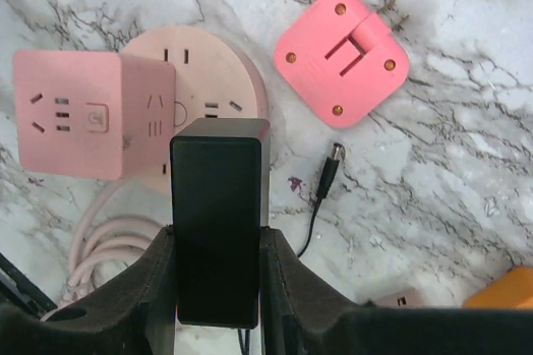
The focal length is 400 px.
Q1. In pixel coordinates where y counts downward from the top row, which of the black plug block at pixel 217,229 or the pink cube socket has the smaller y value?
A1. the pink cube socket

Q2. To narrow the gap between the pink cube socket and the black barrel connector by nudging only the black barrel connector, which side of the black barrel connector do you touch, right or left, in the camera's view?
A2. right

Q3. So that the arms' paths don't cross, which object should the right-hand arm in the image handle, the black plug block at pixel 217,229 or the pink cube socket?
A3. the black plug block

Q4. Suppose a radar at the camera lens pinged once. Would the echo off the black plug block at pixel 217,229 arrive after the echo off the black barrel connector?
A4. no

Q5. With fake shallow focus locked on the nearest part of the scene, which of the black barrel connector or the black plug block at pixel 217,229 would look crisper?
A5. the black plug block

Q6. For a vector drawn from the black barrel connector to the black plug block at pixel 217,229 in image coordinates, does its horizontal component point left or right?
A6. left

